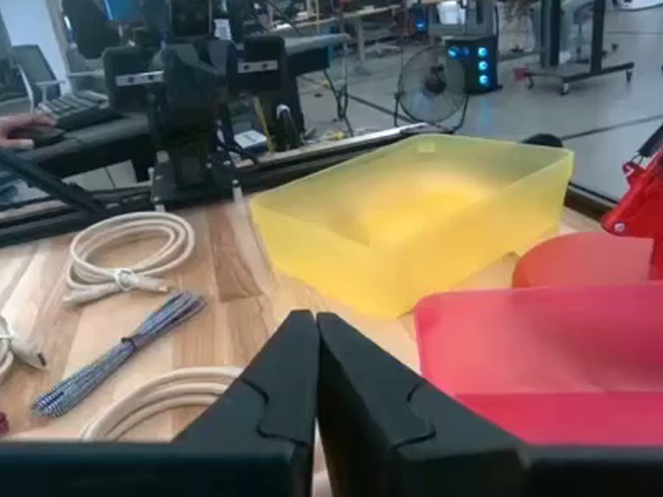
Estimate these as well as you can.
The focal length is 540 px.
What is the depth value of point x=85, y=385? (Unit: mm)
376mm.
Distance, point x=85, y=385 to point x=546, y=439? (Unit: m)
0.302m.
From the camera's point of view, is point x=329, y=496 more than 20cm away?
Yes.
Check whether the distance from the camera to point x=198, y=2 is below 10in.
No.
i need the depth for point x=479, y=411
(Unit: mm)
329mm.
